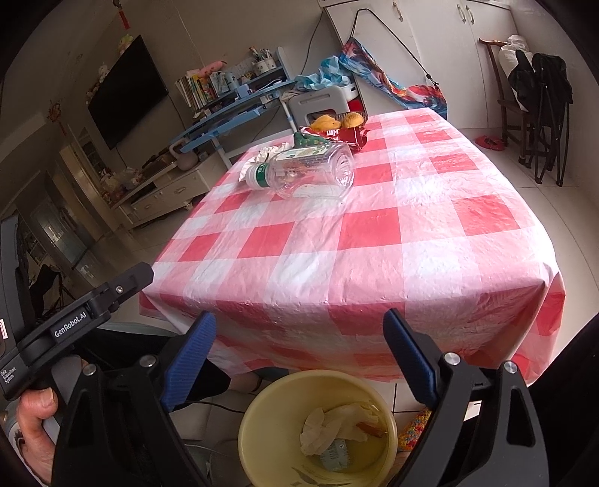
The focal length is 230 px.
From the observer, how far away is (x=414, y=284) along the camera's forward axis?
0.464 feet

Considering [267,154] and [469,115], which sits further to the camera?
[469,115]

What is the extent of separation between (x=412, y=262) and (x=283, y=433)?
38.3cm

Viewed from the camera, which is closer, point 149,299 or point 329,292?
point 329,292

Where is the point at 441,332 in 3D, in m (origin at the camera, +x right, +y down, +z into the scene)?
(0.114, 0.065, 0.152)

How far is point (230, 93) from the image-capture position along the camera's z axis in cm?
127.6

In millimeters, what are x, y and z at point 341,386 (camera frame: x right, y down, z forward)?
(64, 205, 303)

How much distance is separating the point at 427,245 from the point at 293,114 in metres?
1.33

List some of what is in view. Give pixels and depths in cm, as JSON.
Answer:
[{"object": "torn red snack wrapper", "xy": [348, 136], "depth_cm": 35.5}, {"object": "low table", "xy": [411, 239], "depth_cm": 17.0}]

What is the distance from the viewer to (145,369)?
6.1 centimetres

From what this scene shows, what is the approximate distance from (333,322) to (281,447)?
334mm

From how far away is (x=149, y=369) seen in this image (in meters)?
0.06

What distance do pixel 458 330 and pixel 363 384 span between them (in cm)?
15.3

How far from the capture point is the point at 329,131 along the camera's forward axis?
0.39 metres

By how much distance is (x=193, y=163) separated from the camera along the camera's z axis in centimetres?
148.2

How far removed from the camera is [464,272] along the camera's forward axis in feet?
0.42

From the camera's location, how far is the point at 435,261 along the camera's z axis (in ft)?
0.48

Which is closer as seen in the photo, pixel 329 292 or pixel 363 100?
pixel 329 292
